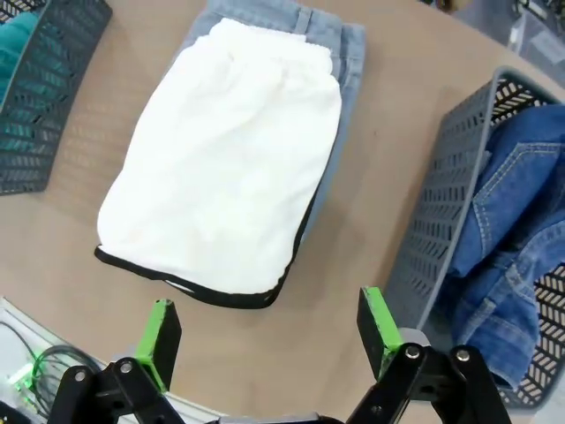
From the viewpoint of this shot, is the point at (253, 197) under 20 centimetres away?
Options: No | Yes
No
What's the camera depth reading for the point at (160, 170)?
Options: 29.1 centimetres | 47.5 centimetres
29.1 centimetres
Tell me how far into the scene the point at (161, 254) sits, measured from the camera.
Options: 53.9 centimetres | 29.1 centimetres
29.1 centimetres
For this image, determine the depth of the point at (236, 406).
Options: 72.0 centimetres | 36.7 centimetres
36.7 centimetres
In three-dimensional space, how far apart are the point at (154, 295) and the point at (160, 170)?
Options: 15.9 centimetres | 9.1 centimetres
15.9 centimetres
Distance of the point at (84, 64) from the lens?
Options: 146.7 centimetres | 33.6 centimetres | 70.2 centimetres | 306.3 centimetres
33.6 centimetres
